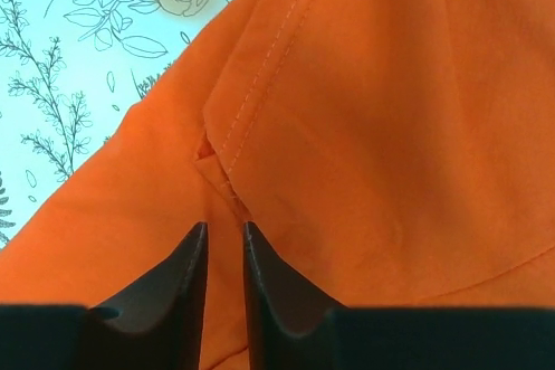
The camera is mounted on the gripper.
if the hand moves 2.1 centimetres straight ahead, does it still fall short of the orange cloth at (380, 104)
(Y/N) Y
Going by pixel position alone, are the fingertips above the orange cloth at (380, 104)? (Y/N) N.
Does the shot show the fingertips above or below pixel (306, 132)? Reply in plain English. In the shot, the fingertips are below pixel (306, 132).
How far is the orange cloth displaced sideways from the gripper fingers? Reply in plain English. Roughly 5.4 centimetres right.
